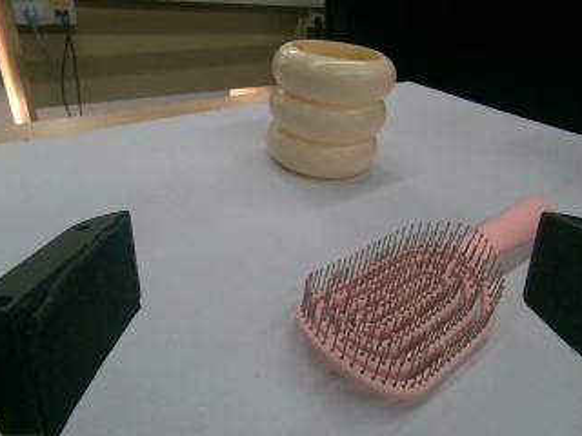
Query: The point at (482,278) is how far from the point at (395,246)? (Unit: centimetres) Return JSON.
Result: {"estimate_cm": 6.2}
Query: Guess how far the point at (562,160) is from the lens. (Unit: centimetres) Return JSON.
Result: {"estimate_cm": 44.6}
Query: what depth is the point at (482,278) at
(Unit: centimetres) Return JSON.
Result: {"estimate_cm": 22.4}
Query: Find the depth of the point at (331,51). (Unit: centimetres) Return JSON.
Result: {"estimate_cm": 36.1}
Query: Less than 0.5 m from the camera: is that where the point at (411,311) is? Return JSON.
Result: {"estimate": true}
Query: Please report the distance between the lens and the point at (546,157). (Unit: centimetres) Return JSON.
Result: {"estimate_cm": 45.2}
